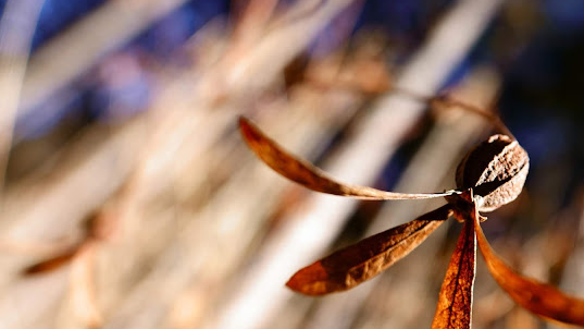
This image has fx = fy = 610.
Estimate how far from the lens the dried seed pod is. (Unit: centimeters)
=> 7.5
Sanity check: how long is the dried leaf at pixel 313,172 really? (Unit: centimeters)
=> 2.6
